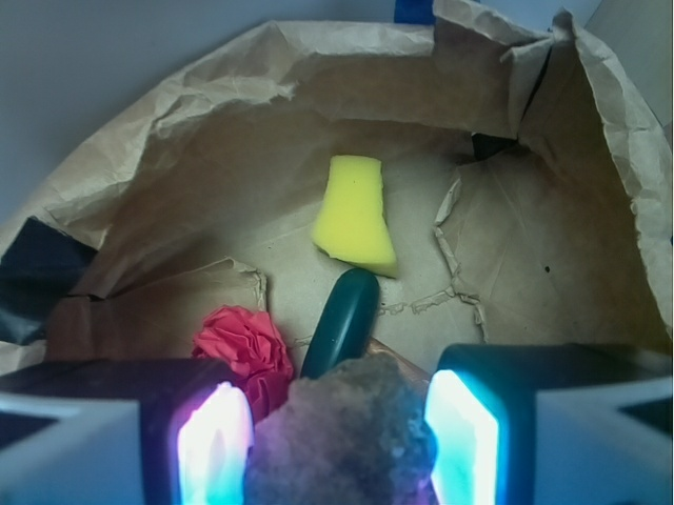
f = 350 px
The yellow sponge wedge @ (356, 216) and the spot at (61, 283): which of them is farther from the lens?
The yellow sponge wedge @ (356, 216), I'd say.
So is the spot at (540, 98) further from the camera than 0.05m, would you say? Return a boolean.
True
Need the closer of the spot at (477, 161) and the spot at (36, 283) to the camera.
The spot at (36, 283) is in front.
What's the depth of the spot at (44, 348) in this frame?
Roughly 0.101m.
how far is it the spot at (61, 283) to the spot at (36, 283)
0.007m or so.
Order the spot at (260, 105) and the spot at (220, 193) by distance to the camera: which is closest?
That's the spot at (260, 105).
